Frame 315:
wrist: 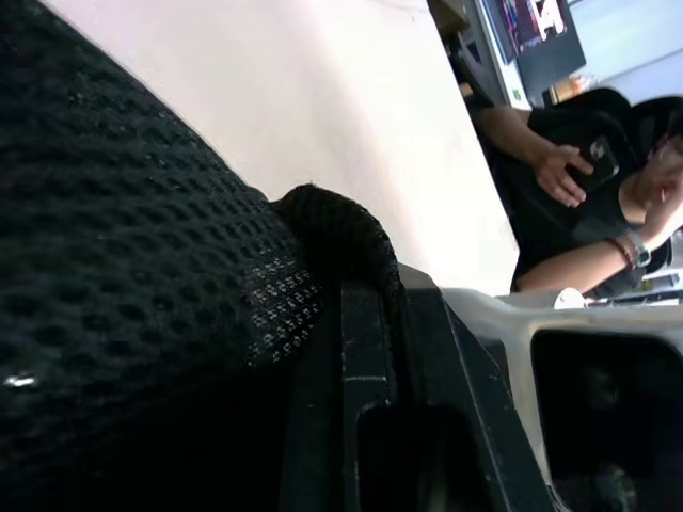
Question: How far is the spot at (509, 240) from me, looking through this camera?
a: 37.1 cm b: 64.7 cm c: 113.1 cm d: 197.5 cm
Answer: b

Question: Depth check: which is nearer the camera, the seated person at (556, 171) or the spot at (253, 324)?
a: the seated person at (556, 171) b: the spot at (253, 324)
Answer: b

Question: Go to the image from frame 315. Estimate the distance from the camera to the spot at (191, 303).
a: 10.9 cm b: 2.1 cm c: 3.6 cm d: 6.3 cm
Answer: d

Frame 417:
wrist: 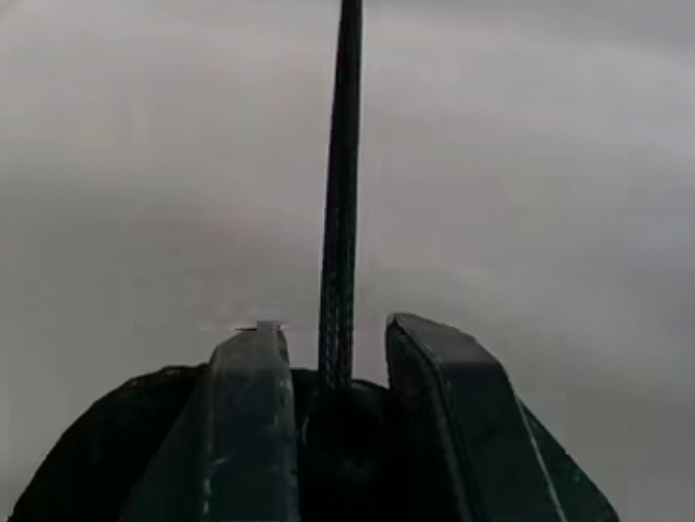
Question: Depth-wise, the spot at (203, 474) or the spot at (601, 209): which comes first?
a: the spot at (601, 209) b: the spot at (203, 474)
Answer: b

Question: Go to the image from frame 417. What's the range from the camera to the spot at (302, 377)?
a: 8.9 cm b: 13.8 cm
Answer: a

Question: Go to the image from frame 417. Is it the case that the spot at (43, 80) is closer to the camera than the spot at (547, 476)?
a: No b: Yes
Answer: a

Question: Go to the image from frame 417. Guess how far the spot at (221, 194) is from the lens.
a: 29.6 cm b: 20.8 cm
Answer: b

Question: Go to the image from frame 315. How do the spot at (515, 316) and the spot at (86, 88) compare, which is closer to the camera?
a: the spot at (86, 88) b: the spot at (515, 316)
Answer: a

